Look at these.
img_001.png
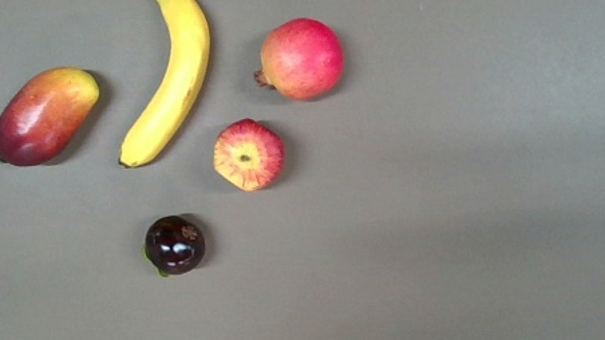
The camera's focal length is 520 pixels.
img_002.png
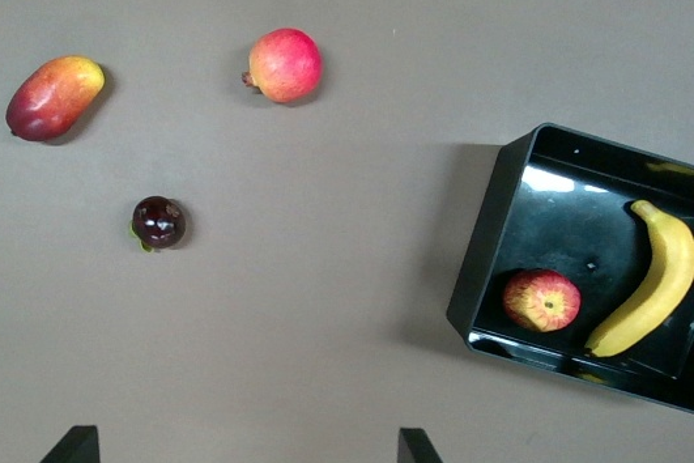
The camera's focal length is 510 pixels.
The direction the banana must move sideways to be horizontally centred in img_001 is right.
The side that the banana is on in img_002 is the right.
